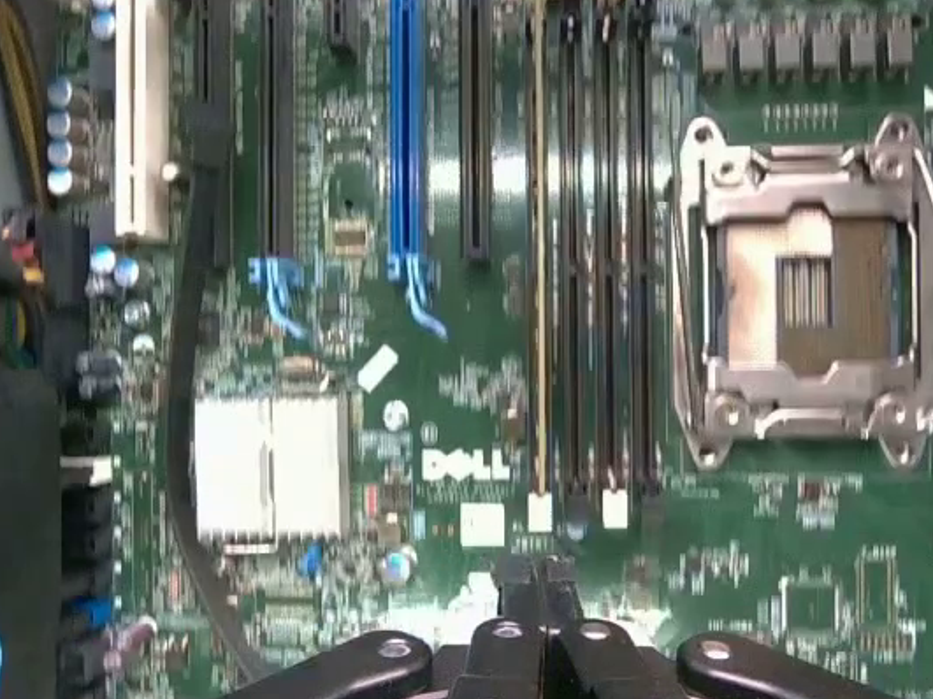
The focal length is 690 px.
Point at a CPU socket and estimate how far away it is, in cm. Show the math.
Pixel: (803, 264)
Endpoints: (807, 147), (810, 438)
Size in pixels = √((810 - 807)² + (438 - 147)²) = 291 px
True size ≈ 8.4 cm
Distance = focal length × true size / size in pixels = 690 × 8.4 / 291 = 19.9 cm
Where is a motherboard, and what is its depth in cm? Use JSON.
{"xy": [585, 274], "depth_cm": 20.4}
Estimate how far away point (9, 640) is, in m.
0.17
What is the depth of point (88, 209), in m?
0.22
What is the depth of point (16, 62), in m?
0.20
